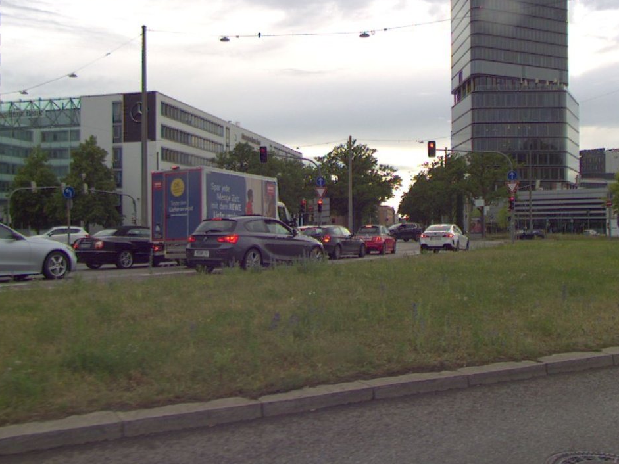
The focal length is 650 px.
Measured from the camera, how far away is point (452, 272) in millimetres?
11895

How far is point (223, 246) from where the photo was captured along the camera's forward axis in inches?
586

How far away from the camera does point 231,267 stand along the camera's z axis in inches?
506

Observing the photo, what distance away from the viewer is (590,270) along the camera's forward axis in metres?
12.8

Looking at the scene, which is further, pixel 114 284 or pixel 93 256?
pixel 93 256

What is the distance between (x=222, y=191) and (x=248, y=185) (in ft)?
4.70

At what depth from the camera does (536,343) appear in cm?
671

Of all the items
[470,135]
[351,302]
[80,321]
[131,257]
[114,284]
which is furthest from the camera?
[470,135]

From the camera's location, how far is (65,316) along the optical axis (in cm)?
699

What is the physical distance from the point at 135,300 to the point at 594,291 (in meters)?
6.90

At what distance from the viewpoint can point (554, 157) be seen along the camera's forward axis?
40177mm

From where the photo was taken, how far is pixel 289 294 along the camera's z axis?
864cm

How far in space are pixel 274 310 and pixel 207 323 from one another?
2.34 feet

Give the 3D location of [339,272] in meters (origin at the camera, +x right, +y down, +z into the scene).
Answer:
(0.53, 0.70, 11.67)

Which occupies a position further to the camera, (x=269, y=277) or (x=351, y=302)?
(x=269, y=277)

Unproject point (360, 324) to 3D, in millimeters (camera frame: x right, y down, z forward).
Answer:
(552, 974, 7116)

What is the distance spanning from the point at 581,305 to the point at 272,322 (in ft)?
15.0

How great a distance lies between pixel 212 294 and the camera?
854cm

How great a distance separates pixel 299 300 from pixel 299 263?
500 centimetres

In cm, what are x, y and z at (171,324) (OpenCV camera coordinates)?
(-144, 92, 673)

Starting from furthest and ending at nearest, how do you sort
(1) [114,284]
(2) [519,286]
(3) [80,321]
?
(2) [519,286]
(1) [114,284]
(3) [80,321]

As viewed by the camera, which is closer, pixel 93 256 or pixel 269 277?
pixel 269 277

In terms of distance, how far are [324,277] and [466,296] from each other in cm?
251
